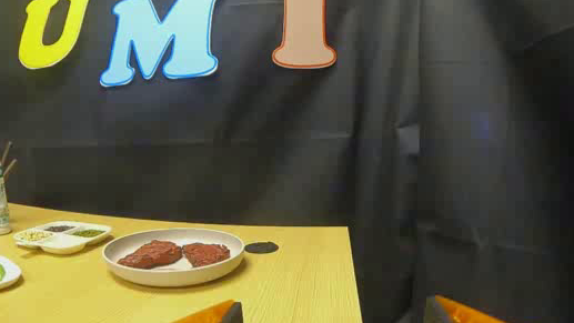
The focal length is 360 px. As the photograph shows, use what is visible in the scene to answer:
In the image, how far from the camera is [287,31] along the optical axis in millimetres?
637

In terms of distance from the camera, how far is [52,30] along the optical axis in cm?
71.7

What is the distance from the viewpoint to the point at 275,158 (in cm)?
65.5

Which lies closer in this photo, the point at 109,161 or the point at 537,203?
the point at 537,203

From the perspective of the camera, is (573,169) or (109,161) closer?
(573,169)

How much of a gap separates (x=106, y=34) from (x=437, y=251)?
0.83 m

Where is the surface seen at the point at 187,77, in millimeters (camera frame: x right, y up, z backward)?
(-196, 184, -667)

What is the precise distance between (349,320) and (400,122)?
42.6 centimetres

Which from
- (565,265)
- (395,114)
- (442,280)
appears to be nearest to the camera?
(565,265)

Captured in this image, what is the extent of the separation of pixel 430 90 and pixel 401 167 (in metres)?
0.16

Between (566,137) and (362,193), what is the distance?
0.37 meters

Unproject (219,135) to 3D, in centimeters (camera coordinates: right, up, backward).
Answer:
(-12.7, 5.4, -66.7)

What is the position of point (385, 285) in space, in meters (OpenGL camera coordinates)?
(0.178, -0.267, -0.622)

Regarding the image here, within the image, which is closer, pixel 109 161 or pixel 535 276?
pixel 535 276

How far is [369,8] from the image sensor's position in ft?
2.02

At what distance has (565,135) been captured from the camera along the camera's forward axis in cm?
39.6

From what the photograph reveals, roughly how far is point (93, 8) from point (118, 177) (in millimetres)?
459

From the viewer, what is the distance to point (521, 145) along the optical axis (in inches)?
17.75

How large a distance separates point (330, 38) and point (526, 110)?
37.5 centimetres

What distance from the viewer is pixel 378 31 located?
2.005ft

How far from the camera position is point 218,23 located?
65.9cm

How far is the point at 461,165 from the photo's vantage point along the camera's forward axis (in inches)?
20.27

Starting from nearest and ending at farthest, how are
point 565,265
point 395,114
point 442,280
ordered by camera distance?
point 565,265 → point 442,280 → point 395,114
